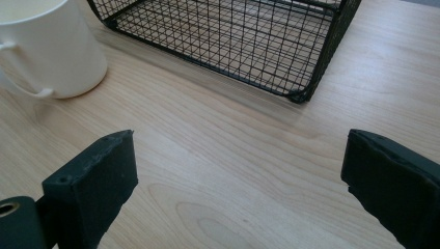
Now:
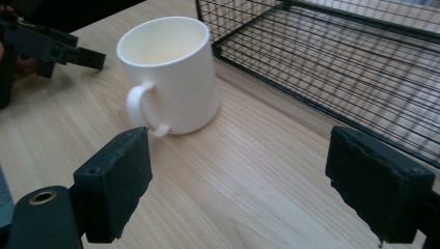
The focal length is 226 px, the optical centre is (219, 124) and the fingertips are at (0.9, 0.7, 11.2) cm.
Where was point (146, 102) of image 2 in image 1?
[16, 63]
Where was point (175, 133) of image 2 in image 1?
[63, 97]
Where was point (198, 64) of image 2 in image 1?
[63, 21]
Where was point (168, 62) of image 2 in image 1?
[24, 20]
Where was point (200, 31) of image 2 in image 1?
out of view
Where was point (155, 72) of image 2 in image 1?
[13, 30]
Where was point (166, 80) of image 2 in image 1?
[29, 39]
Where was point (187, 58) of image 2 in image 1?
[47, 15]
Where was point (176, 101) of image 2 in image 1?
[49, 61]
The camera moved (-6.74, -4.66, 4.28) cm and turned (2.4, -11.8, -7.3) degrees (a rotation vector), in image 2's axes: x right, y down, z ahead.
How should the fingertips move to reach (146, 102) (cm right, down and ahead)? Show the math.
Match in image 1: (16, 63)
Lens distortion: small
Corrected for the turn = (16, 63) rotated by (-2.4, 11.8, 7.3) degrees = (96, 62)
Disparity in x = 96 - 146 = -50 px
Pixels from centre = 96 - 219 = -123 px
Depth = (focal length * move right - pixels from centre * move ahead) / disparity = (226 * (-6.74) - (-123) * 4.28) / (-50) = (-1523.24 - (-526.44)) / (-50) = -996.8 / (-50) = 19.9 cm
Right of the camera = (x - centre x) * depth / focal length = (146 - 219) * 19.9 / 226 = -6.4 cm
Down from the camera = (y - centre y) * depth / focal length = (102 - 124) * 19.9 / 226 = -1.9 cm
Offset = (right, down, depth) - fingertips = (-6.4, -1.9, 19.9) - (0.9, 0.7, 11.2) = (-7.3, -2.6, 8.7) cm
Between the fingers? no
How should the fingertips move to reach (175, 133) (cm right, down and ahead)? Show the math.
Match in image 1: (63, 97)
Lens distortion: small
Corrected for the turn = (63, 97) rotated by (-2.4, 11.8, 7.3) degrees = (128, 94)
Disparity in x = 128 - 175 = -47 px
Pixels from centre = 128 - 219 = -91 px
Depth = (focal length * move right - pixels from centre * move ahead) / disparity = (226 * (-6.74) - (-91) * 4.28) / (-47) = (-1523.24 - (-389.48)) / (-47) = -1133.76 / (-47) = 24.1 cm
Right of the camera = (x - centre x) * depth / focal length = (175 - 219) * 24.1 / 226 = -4.7 cm
Down from the camera = (y - centre y) * depth / focal length = (133 - 124) * 24.1 / 226 = 1.0 cm
Offset = (right, down, depth) - fingertips = (-4.7, 1.0, 24.1) - (0.9, 0.7, 11.2) = (-5.6, 0.3, 12.9) cm
Between the fingers? no
